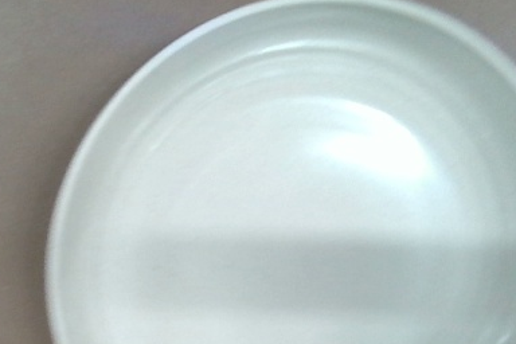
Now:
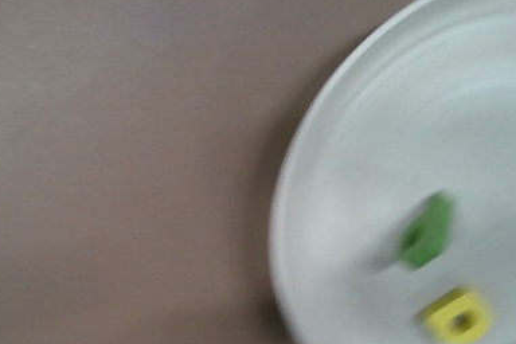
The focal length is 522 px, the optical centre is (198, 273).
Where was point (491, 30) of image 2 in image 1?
[355, 76]
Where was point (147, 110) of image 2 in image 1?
out of view
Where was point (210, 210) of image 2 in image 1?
[6, 153]
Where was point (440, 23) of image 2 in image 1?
[309, 44]
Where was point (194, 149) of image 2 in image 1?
[10, 75]
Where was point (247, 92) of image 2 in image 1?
[93, 35]
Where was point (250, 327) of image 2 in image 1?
[10, 310]
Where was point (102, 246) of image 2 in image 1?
out of view
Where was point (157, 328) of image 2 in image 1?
out of view
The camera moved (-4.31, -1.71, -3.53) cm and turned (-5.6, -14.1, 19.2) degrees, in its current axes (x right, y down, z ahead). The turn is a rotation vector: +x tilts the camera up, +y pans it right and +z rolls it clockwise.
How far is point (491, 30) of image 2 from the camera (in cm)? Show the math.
Match in image 1: (355, 76)
Lens distortion: small
Corrected for the turn = (355, 76) rotated by (5.6, 14.1, -19.2) degrees = (421, -78)
Disparity in y = -78 - 30 = -108 px
Pixels from centre = -78 - 273 = -351 px
Depth = (focal length × move down - pixels from centre × move ahead) / disparity = (522 × (-1.71) - (-351) × (-3.53)) / (-108) = (-892.62 - 1239.03) / (-108) = -2131.65 / (-108) = 19.7 cm
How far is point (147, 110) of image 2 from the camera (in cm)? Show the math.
Match in image 1: out of view, so can't triangulate
Depth by eye ≈ 22.6 cm
